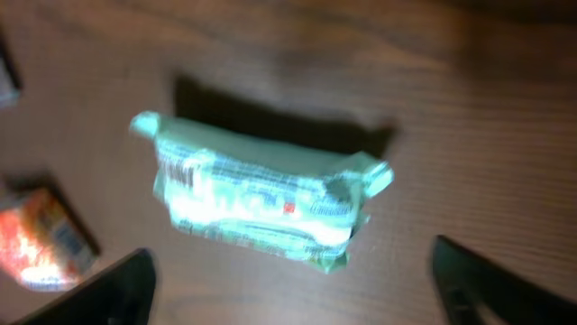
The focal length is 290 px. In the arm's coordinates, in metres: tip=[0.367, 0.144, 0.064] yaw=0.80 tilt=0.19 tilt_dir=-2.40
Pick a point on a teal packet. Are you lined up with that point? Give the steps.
Teal packet: pixel (267, 195)
Where the gripper would land: (304, 198)
Error right in the picture ≈ -0.018 m
Error up in the picture ≈ 0.000 m
Picture right, in the arm's axes = (cos(yaw), sin(yaw)) = (cos(0.80), sin(0.80)) = (0.697, 0.717)
Picture up, in the arm's axes = (-sin(yaw), cos(yaw)) = (-0.717, 0.697)
Move = error right · picture right + error up · picture up = -0.018 · (0.697, 0.717) + 0.000 · (-0.717, 0.697) = (-0.013, -0.013) m
Goal = tip + move = (0.367, 0.144) + (-0.013, -0.013) = (0.354, 0.131) m
Length of the move = √((-0.013)² + (-0.013)²) = 0.018 m
Lined up (within 0.02 m)? 0.018 < 0.02, so yes
